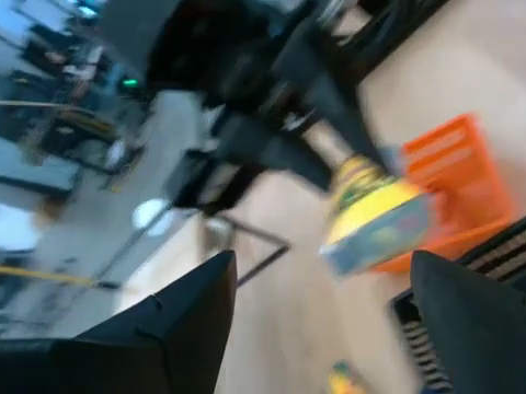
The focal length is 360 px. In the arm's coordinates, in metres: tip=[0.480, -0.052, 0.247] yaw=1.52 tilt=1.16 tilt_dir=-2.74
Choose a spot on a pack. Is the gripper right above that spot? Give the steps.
Pack: pixel (376, 213)
Going straight down, the gripper lands at: (331, 266)
Offset right in the picture ≈ 0.018 m
Offset up in the picture ≈ 0.011 m
Picture right, in the arm's axes = (cos(yaw), sin(yaw)) = (cos(1.52), sin(1.52)) = (0.051, 0.999)
Picture up, in the arm's axes = (-sin(yaw), cos(yaw)) = (-0.999, 0.051)
Move = offset right × picture right + offset up × picture up = 0.018 × (0.051, 0.999) + 0.011 × (-0.999, 0.051) = (-0.010, 0.019) m
Target = tip + move = (0.480, -0.052) + (-0.010, 0.019) = (0.470, -0.033) m
Distance to move = √((-0.010)² + 0.019²) = 0.021 m
Lined up (within 0.02 m)? 0.021 ≥ 0.02, so no
